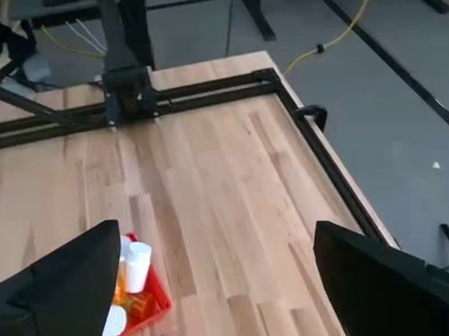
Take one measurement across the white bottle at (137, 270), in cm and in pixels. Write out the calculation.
Real span ≈ 7.5 cm
Edge pixels: (135, 291), (140, 242)
Span in pixels = sqrt((140 - 135)^2 + (291 - 242)^2) = 49 px
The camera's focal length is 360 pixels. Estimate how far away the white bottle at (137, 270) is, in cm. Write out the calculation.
Distance = focal length * real span / span in pixels = 360 * 7.5 / 49 = 55.1 cm
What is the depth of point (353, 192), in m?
0.689
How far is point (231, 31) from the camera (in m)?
2.691
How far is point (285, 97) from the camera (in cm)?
88.7
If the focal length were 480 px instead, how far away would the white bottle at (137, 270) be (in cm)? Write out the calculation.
Distance = focal length * real span / span in pixels = 480 * 7.5 / 49 = 73.5 cm
